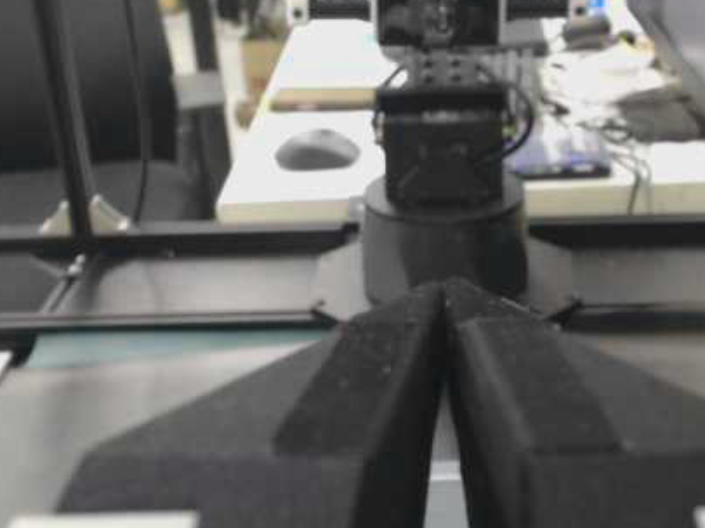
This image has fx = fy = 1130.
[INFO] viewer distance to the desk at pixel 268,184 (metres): 1.12
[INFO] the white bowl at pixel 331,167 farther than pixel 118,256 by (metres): No white bowl visible
